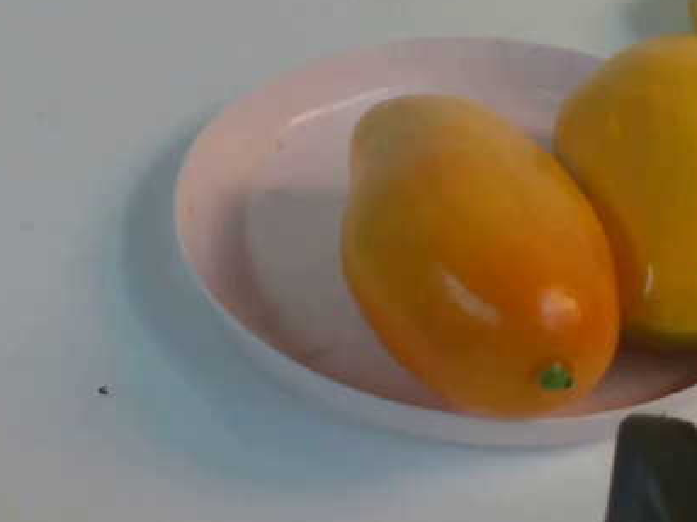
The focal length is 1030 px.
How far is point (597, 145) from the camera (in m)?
0.283
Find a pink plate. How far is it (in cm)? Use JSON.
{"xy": [220, 175], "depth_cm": 33.7}
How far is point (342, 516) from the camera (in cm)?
25.0
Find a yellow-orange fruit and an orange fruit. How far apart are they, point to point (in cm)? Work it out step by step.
Yellow-orange fruit: pixel (691, 187), depth ≈ 26.0 cm
Orange fruit: pixel (475, 252), depth ≈ 23.3 cm
Offset across the image ≈ 6.1 cm
Depth offset = 26.0 − 23.3 = 2.7 cm
Total distance = √(offset across the image² + depth offset²) = √(6.1² + 2.7²) = 6.7 cm
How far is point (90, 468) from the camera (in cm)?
26.1
